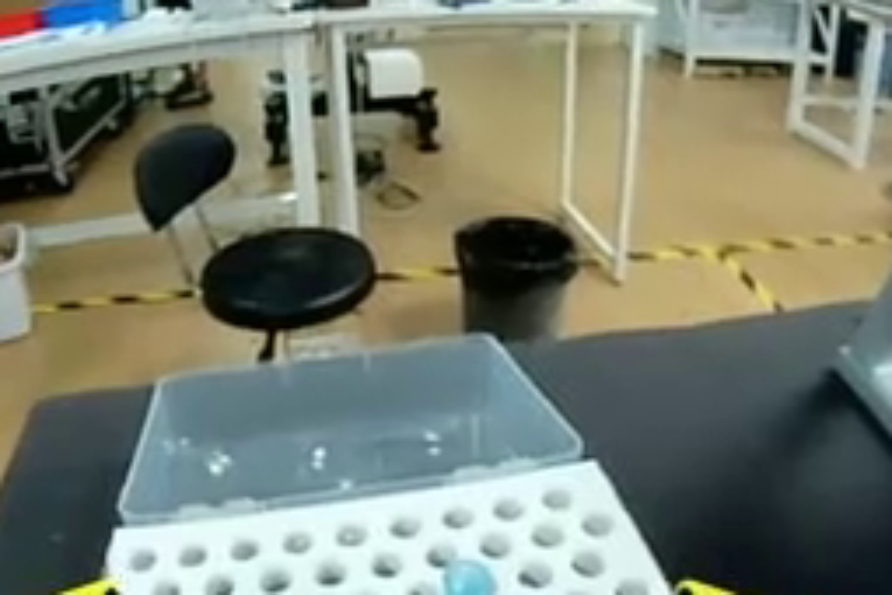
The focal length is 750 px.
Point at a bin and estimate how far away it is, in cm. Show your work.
Location: (515, 306)
Endpoints: (463, 280), (568, 280)
Apparent span = 568 - 463 = 105 px
Physical span: about 21.6 cm
Depth = focal length * physical span / apparent span = 750 * 21.6 / 105 = 154.3 cm
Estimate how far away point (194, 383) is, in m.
0.280
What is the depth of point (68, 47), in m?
1.378
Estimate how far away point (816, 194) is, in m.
2.477
